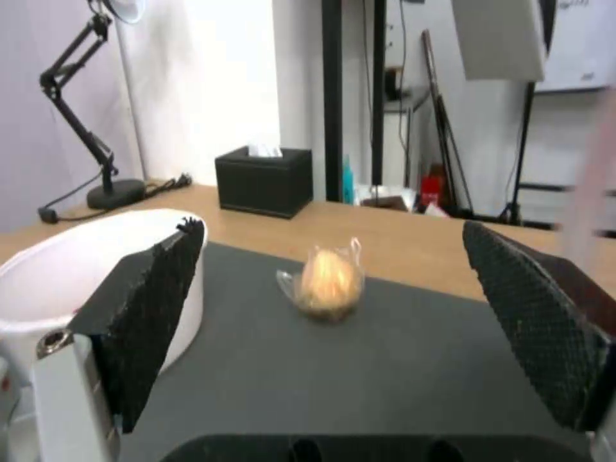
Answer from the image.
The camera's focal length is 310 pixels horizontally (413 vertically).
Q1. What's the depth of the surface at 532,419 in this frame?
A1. It's about 0.278 m away.

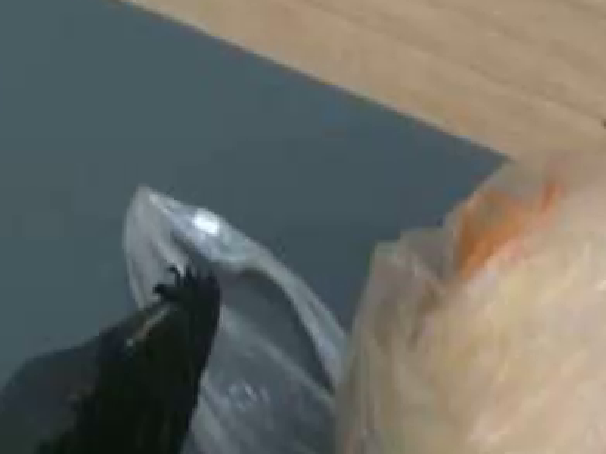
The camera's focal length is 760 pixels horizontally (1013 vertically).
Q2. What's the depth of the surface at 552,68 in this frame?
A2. It's about 0.210 m away.

